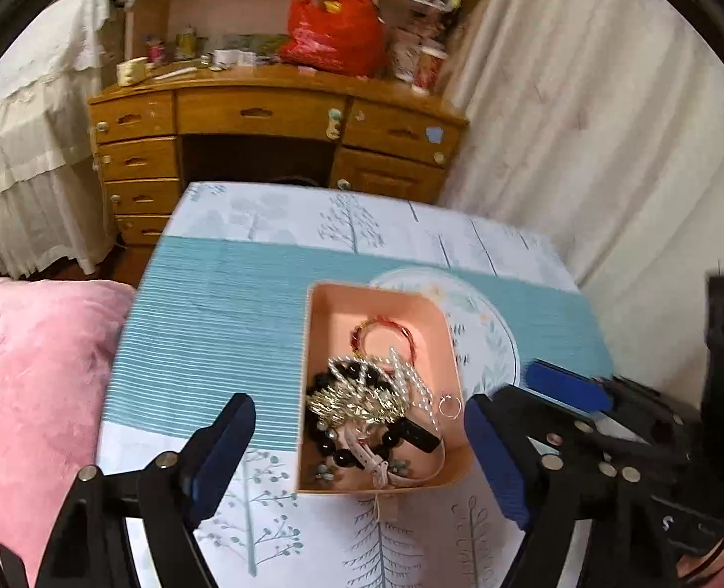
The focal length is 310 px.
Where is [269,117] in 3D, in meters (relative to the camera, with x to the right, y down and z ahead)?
(-0.252, -0.493, 0.723)

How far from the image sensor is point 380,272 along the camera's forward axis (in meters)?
0.361

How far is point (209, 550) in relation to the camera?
5.71 inches

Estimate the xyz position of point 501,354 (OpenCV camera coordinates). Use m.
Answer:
(0.163, 0.068, 0.327)

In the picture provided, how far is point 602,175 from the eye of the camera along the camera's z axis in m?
0.407

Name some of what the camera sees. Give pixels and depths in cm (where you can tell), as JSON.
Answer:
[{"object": "small ring", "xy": [450, 406]}, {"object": "red bangle", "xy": [383, 335]}, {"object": "pearl strand", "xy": [408, 378]}, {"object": "pink tray", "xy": [380, 308], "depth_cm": 30.3}, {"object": "patterned tablecloth", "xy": [238, 298], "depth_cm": 29.2}, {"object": "black bead bracelet", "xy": [343, 455]}]

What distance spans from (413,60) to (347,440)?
1190mm

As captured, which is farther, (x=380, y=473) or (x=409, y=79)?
(x=409, y=79)

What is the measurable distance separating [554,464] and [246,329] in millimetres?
265

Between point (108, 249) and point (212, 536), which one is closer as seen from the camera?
point (212, 536)

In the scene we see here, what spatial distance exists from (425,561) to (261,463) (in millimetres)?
158

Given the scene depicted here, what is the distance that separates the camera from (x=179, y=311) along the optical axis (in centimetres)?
26.5

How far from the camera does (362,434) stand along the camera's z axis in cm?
19.9

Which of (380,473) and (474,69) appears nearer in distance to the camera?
(380,473)

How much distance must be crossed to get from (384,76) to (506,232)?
837mm

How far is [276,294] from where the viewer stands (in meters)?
0.306

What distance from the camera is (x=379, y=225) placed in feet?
1.375

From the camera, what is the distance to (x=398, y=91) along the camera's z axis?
0.793 m
